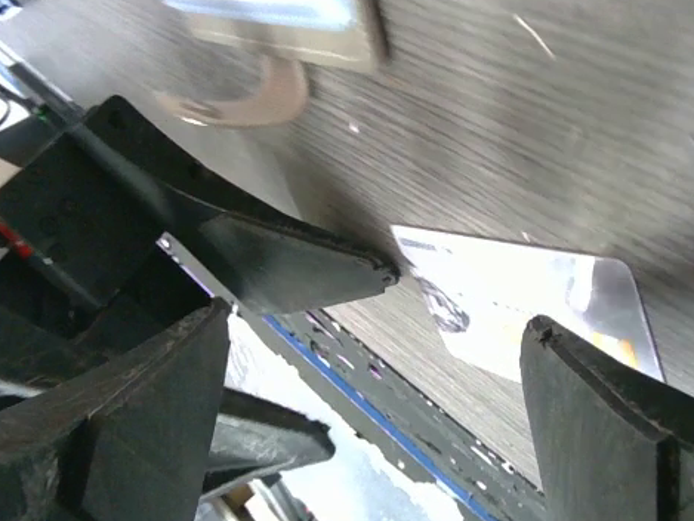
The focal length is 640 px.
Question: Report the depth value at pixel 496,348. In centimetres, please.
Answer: 19.4 cm

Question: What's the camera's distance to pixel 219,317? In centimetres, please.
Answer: 15.0 cm

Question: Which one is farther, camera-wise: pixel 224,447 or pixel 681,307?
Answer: pixel 224,447

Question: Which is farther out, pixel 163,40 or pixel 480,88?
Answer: pixel 163,40

